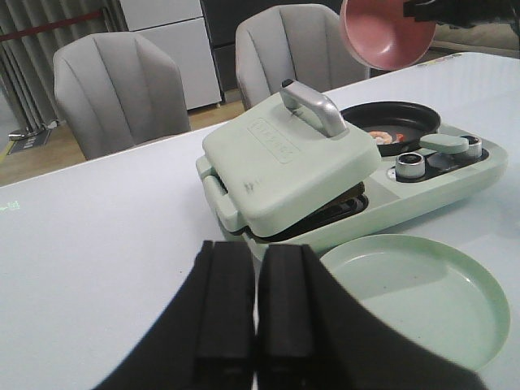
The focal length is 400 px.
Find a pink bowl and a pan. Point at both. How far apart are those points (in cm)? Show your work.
Pink bowl: pixel (387, 41), depth ≈ 53.2 cm
Pan: pixel (407, 121), depth ≈ 63.2 cm
Difference in the image plane ≈ 11.3 cm
Depth difference = 63.2 − 53.2 = 10.0 cm
Total distance = √(difference in the image plane² + depth difference²) = √(11.3² + 10.0²) = 15.1 cm
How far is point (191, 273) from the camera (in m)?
0.095
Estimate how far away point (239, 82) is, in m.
1.304
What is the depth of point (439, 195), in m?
0.468
